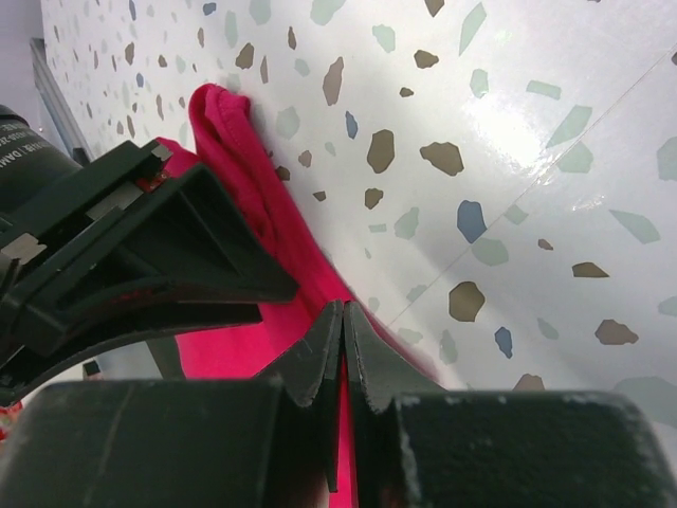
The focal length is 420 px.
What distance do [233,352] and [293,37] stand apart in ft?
0.628

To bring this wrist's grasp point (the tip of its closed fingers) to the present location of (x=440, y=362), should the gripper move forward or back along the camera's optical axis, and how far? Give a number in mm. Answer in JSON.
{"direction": "forward", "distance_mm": 31}

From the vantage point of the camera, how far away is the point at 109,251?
14.2 centimetres

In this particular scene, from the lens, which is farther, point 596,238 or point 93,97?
point 93,97

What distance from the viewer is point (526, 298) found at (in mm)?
144

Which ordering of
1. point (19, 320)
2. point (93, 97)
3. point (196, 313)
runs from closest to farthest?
1. point (19, 320)
2. point (196, 313)
3. point (93, 97)

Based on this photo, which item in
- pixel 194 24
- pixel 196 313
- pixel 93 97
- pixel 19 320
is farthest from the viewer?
pixel 93 97

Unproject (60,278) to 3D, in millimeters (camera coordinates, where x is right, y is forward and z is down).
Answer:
(-86, 124, 6)

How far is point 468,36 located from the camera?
136mm

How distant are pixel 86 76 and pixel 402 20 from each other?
44.5 cm

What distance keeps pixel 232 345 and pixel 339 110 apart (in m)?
0.168

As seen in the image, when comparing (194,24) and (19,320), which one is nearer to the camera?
(19,320)

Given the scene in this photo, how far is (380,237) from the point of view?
188 millimetres

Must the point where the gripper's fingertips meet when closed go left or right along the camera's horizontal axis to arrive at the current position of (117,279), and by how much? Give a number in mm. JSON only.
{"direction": "left", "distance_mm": 82}

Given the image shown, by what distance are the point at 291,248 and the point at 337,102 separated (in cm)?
8.3

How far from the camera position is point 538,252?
13.7 cm

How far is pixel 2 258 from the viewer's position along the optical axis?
0.374 feet

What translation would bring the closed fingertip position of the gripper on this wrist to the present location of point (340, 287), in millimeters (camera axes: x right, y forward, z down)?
(-2, 65, -4)

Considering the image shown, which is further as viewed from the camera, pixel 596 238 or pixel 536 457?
pixel 596 238

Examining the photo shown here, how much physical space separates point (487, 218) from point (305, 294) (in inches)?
4.44

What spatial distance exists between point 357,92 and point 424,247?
0.072m

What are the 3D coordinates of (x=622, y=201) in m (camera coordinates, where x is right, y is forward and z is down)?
(0.077, 0.116, -0.017)

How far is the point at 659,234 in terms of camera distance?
4.38 inches

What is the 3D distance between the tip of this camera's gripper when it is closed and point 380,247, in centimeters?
5.0

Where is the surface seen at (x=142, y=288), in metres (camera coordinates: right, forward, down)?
(-0.072, 0.146, 0.010)

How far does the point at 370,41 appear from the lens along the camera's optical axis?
6.48 inches

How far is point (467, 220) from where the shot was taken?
0.505 ft
